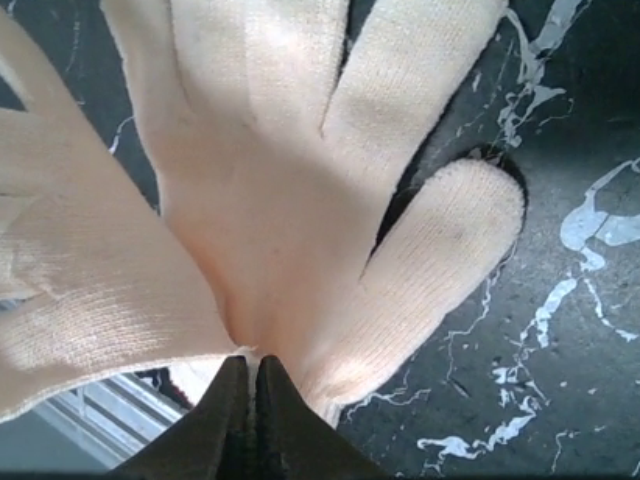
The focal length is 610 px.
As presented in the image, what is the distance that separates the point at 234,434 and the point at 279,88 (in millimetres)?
128

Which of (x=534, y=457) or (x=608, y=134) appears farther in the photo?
(x=534, y=457)

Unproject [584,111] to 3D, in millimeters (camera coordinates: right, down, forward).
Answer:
(66, -32, 162)

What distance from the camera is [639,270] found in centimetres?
17.1

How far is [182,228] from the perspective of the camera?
0.762 feet

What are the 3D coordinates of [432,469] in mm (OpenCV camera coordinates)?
(44, 91, 239)

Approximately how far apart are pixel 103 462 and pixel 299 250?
0.247 metres

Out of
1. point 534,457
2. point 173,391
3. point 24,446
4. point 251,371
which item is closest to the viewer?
point 251,371

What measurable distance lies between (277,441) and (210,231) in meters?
0.149

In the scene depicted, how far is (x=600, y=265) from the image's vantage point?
0.176m

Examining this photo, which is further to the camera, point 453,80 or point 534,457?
point 534,457

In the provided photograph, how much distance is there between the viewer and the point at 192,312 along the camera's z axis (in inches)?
6.77

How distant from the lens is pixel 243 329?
0.747ft

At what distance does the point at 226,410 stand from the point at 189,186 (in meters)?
0.139

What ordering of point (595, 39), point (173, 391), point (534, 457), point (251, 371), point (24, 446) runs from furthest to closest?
point (24, 446)
point (173, 391)
point (534, 457)
point (595, 39)
point (251, 371)

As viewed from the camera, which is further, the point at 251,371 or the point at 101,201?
the point at 101,201

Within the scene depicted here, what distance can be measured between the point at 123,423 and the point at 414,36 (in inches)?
10.81

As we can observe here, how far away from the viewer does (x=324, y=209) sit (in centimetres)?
20.2

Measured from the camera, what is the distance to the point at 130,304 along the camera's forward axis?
0.163 metres

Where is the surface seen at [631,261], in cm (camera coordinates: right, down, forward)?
(8.3, 0.6, 17.1)

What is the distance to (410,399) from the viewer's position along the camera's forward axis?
0.229 meters

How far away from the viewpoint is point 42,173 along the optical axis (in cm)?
16.1

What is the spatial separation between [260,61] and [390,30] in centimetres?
4.3
